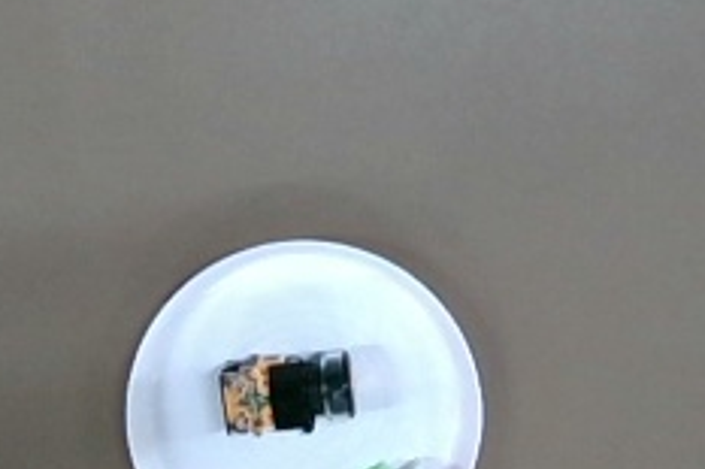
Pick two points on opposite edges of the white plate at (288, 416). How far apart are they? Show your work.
Physical size ≈ 18.4 cm
Edge pixels: (128, 416), (482, 416)
Apparent size = 482 − 128 = 354 px
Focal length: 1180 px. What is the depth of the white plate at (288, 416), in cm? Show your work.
Distance from the camera = focal length × physical size / apparent size = 1180 × 18.4 / 354 = 61.3 cm
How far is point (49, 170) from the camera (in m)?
0.615
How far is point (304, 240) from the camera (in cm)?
61.7
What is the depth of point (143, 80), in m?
0.611
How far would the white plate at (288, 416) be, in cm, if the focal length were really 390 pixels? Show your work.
Distance from the camera = focal length × physical size / apparent size = 390 × 18.4 / 354 = 20.3 cm
